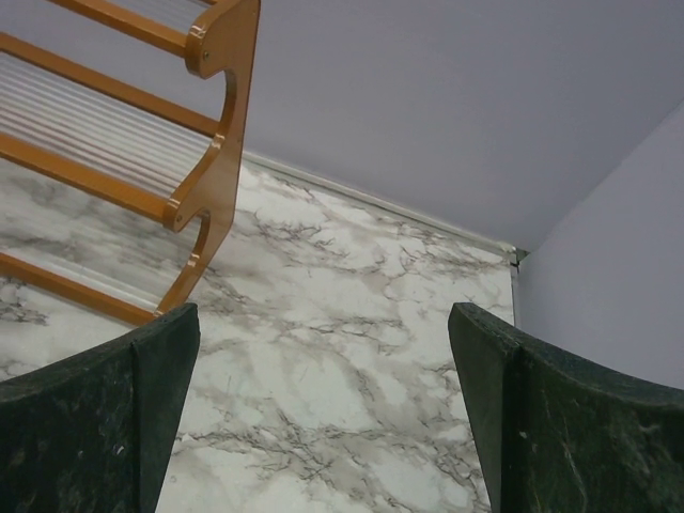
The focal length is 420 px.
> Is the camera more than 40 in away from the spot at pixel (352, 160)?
No.
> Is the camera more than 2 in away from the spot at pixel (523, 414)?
Yes.
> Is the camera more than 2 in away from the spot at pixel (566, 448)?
Yes.
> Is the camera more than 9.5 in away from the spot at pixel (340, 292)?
Yes.
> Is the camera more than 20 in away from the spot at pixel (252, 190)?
Yes.
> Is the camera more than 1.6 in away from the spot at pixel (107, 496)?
Yes.
